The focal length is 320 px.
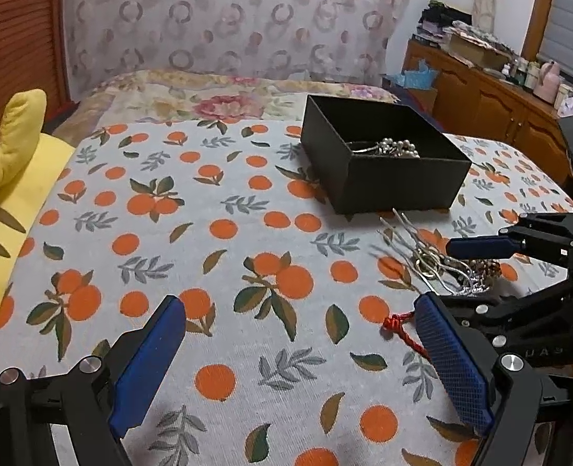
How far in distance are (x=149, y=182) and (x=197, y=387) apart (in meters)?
0.186

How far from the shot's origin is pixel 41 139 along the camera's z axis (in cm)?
41.5

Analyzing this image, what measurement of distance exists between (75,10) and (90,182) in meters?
2.056

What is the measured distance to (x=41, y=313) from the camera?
0.518 feet

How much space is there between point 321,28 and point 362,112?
1.907 m

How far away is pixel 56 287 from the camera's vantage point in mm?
174

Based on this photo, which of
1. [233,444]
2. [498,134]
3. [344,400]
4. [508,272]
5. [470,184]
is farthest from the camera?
[498,134]

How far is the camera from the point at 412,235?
0.845ft

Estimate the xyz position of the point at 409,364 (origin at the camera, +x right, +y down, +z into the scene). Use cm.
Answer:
(7.2, 8.0, 17.1)

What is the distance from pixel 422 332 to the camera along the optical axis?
106mm

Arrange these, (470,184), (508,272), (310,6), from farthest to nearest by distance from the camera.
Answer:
(310,6)
(470,184)
(508,272)

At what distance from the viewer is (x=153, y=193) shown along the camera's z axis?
256 millimetres

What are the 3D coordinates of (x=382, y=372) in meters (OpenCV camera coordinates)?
(0.054, 0.081, 0.167)

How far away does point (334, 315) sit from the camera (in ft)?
0.635

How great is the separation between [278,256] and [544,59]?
2210mm

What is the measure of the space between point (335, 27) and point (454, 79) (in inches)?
33.56

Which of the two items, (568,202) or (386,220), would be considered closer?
(386,220)

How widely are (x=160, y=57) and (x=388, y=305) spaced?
210.2 centimetres

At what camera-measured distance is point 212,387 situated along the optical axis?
0.496 ft

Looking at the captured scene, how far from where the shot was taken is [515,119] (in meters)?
1.236

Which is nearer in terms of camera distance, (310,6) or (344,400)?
(344,400)

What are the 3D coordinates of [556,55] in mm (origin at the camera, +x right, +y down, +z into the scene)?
(1634, -1046, 1195)

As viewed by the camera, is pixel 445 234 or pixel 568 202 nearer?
pixel 445 234
